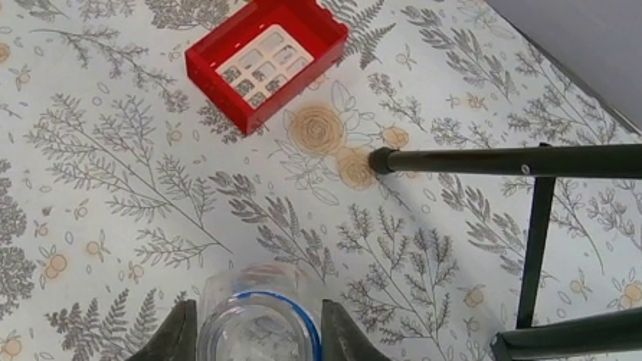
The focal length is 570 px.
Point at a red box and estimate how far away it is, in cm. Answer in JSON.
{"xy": [295, 38], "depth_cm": 42.1}
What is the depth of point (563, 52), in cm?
43.6
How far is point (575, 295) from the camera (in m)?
0.391
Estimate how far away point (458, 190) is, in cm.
40.4
